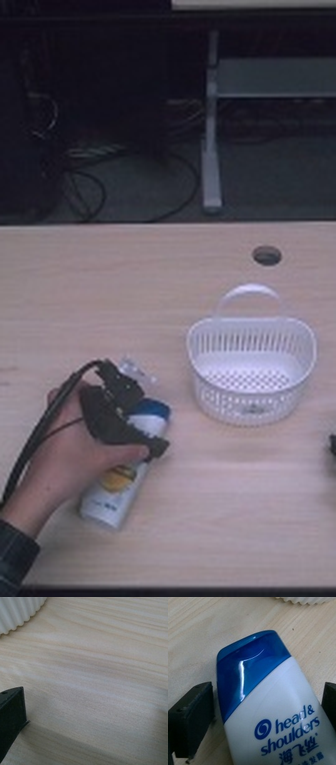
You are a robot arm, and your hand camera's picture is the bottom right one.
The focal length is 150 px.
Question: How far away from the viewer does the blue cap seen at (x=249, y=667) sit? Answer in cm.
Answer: Estimated at 7.8 cm.

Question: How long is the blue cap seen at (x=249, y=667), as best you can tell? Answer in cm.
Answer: Probably 4.7 cm.

